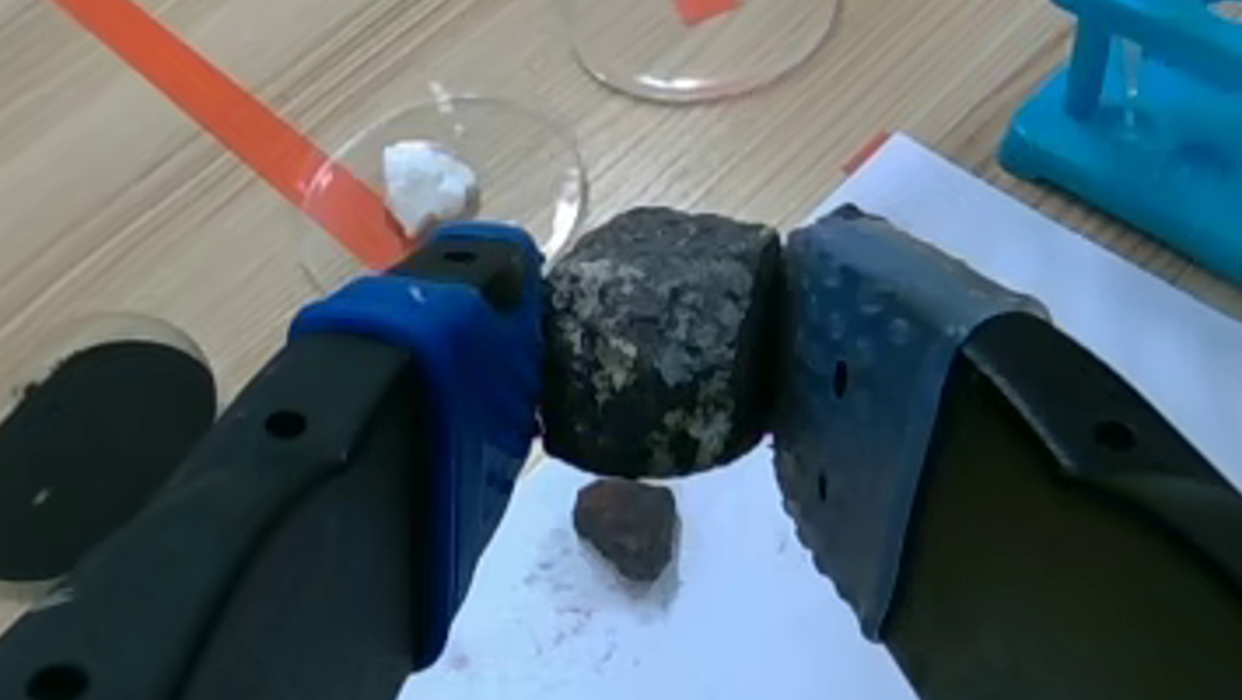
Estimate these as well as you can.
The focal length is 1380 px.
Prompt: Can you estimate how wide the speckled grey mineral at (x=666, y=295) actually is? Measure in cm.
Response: 2.2 cm

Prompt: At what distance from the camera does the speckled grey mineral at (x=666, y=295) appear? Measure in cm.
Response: 13.6 cm

